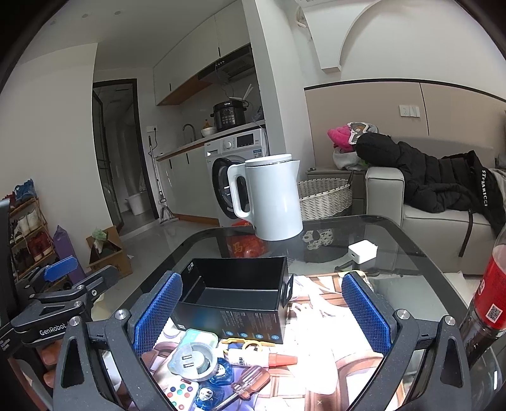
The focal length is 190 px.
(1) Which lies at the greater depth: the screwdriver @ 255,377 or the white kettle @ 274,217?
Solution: The white kettle
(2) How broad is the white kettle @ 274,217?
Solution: 19.3 centimetres
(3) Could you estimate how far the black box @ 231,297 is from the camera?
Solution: 32.8 centimetres
